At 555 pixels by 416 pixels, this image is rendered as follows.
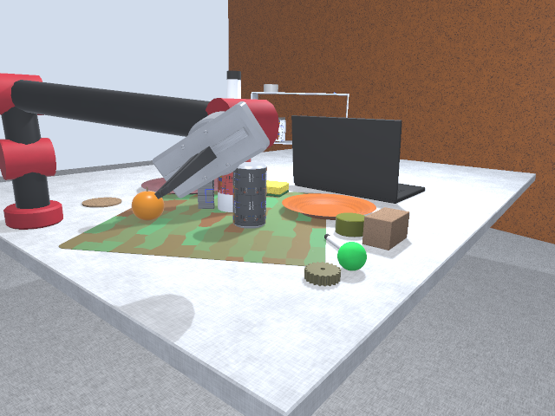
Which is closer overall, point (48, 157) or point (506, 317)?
point (48, 157)

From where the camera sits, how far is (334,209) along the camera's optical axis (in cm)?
90.4

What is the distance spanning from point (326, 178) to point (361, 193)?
112 mm

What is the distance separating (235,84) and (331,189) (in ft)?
1.38

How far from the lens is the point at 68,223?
0.77 meters

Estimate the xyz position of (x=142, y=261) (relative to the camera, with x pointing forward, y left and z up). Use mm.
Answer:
(594, 205, -81)

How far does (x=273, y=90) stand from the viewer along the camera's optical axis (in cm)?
242.1

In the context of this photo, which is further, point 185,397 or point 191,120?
point 185,397

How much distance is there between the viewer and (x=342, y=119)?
101.4cm

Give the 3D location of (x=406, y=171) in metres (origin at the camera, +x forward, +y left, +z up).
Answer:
(1.512, -0.498, 0.142)

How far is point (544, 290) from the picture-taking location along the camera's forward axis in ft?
6.28

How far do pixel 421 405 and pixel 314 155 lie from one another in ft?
2.62

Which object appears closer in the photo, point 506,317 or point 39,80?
point 39,80

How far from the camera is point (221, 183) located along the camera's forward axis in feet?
2.84

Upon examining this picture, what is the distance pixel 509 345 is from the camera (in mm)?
1460

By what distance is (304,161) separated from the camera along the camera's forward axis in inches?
44.56

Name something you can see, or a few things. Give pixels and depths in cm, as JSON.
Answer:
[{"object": "laptop", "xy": [349, 157], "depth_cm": 103.3}, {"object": "ball", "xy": [351, 256], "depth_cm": 55.6}, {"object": "box", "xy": [385, 228], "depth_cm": 66.0}, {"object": "cylinder", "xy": [349, 224], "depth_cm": 72.2}]

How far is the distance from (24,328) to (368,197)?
4.524 ft
